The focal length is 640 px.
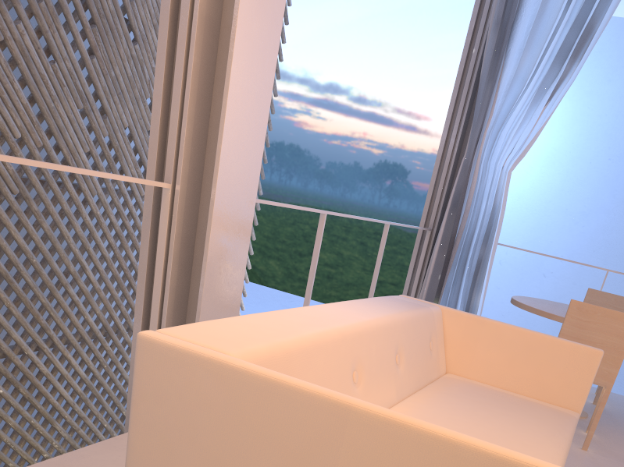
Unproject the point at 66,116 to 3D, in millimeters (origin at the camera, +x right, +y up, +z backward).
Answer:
(-1089, 472, -3299)

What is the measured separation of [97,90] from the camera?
3499 millimetres

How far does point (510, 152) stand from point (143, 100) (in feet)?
6.38

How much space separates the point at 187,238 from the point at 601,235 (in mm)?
8076

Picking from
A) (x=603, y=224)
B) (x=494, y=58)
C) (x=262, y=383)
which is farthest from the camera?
(x=603, y=224)

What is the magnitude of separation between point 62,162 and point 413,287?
5.75ft

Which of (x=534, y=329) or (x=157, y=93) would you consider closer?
(x=157, y=93)

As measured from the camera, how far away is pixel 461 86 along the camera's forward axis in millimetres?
3029

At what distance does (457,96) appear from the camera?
9.92 ft

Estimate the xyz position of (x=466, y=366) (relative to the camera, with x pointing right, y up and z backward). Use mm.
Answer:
(370, -302, -1529)

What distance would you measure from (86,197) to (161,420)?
9.63 ft

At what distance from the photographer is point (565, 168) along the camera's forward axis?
8.72 m

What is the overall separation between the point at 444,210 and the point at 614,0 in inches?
36.5

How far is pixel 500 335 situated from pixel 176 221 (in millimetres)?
754

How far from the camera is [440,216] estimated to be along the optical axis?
3.02 metres

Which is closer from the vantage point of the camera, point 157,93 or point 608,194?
point 157,93

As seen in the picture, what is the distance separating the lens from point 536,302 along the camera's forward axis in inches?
90.9

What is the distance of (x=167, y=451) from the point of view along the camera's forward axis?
0.73 meters

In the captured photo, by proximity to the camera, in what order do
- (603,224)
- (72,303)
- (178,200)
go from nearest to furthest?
(178,200), (72,303), (603,224)

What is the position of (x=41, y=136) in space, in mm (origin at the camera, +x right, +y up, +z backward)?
(-1162, 377, -3157)

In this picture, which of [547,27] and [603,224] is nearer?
[547,27]

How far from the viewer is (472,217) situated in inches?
117

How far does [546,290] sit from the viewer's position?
869 cm
